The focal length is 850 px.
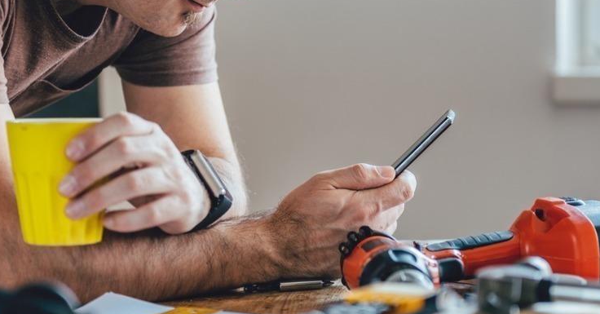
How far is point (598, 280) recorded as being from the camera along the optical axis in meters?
0.84

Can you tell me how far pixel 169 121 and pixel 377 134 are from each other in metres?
0.52

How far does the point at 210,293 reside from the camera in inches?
36.9

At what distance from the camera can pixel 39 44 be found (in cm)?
127

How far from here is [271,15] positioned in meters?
1.86

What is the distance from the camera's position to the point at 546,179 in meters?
1.78

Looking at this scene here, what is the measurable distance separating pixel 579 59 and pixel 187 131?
3.03 feet

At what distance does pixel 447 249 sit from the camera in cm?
86

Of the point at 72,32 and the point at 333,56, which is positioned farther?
the point at 333,56

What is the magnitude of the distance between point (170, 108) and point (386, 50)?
1.74 ft

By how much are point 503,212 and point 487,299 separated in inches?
49.4

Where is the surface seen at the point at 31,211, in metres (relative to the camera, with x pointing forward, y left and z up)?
(0.76, 0.23, -0.05)

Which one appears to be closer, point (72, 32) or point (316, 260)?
point (316, 260)

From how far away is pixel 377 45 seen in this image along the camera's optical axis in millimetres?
1812

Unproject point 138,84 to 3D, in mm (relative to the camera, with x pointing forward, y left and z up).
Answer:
(1555, 293, 132)

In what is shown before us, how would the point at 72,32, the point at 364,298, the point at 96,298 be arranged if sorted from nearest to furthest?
1. the point at 364,298
2. the point at 96,298
3. the point at 72,32

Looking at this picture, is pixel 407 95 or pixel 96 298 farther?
pixel 407 95

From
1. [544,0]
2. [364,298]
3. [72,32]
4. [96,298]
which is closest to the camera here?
[364,298]

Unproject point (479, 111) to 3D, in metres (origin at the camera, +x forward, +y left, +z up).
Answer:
(1.78, -0.38, 0.10)

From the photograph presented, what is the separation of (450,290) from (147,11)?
67cm

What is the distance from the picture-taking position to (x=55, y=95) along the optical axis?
4.99ft

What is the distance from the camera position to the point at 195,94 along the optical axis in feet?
4.97

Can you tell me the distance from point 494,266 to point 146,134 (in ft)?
1.25
